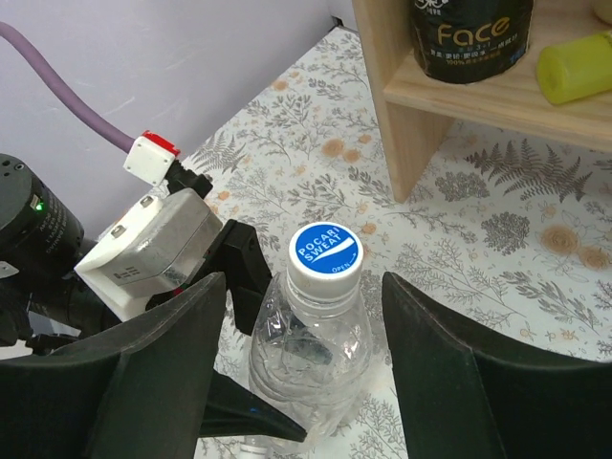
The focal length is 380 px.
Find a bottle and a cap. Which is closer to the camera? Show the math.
Bottle: pixel (311, 344), depth ≈ 17.3 cm
Cap: pixel (326, 251), depth ≈ 14.6 cm
Comparison: 14.6 < 17.3
Answer: cap
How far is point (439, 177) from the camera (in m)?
0.554
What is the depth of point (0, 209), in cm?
17.2
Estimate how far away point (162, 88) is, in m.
0.681
